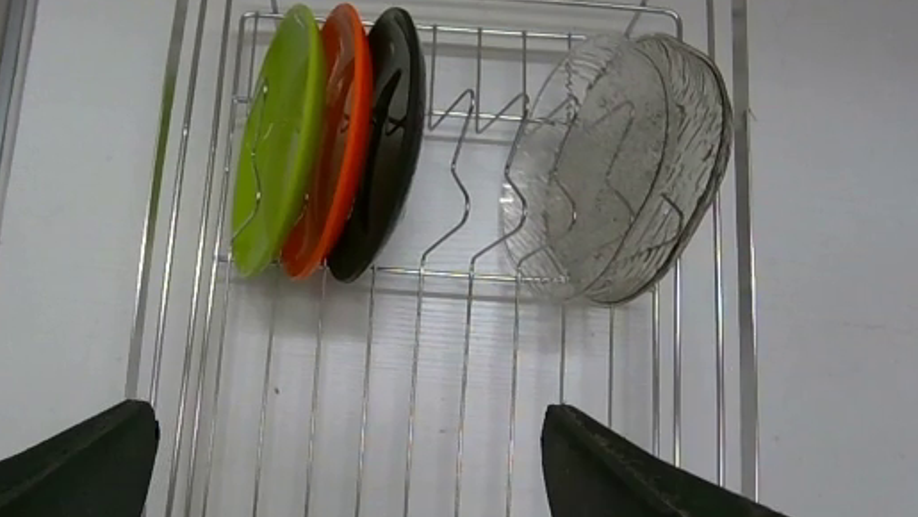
nearest to tool tip (the dish rack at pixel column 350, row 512 vs the green plate at pixel column 282, row 129) ... the green plate
sideways move to the black plate at pixel column 396, row 52 ... 0.017 m to the right
viewer distance to the red-orange plate at pixel column 344, row 129 ... 0.337 m
